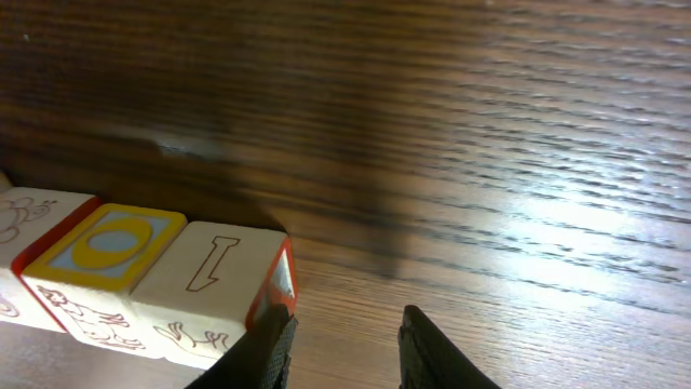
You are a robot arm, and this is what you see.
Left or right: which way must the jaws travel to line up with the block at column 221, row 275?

Left

